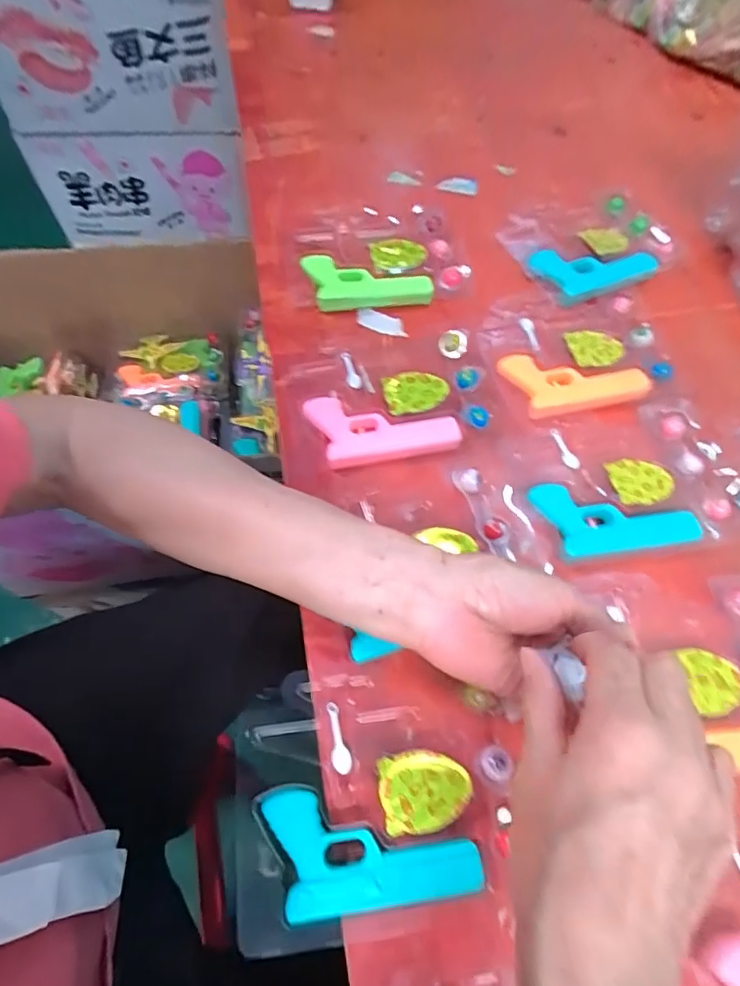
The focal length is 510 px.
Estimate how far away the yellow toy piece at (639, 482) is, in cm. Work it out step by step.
Endpoints: (608, 482), (674, 482)
Actual span ≈ 5.1 cm
Span in pixels = 674 - 608 = 66 px
Distance = focal length × actual span / span in pixels = 510 × 5.1 / 66 = 39.4 cm
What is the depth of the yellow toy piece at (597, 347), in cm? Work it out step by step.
Endpoints: (566, 348), (624, 349)
Actual span ≈ 5.1 cm
Span in pixels = √((624 - 566)² + (349 - 348)²) = 58 px
Distance = focal length × actual span / span in pixels = 510 × 5.1 / 58 = 44.8 cm
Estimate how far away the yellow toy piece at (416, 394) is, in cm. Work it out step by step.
Endpoints: (382, 395), (450, 388)
Actual span ≈ 5.7 cm
Span in pixels = √((450 - 382)² + (395 - 388)²) = 68 px
Distance = focal length × actual span / span in pixels = 510 × 5.7 / 68 = 42.8 cm
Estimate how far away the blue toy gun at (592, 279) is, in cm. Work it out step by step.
Endpoints: (525, 267), (658, 270)
Actual span ≈ 12.9 cm
Span in pixels = √((658 - 525)² + (270 - 267)²) = 133 px
Distance = focal length × actual span / span in pixels = 510 × 12.9 / 133 = 49.5 cm
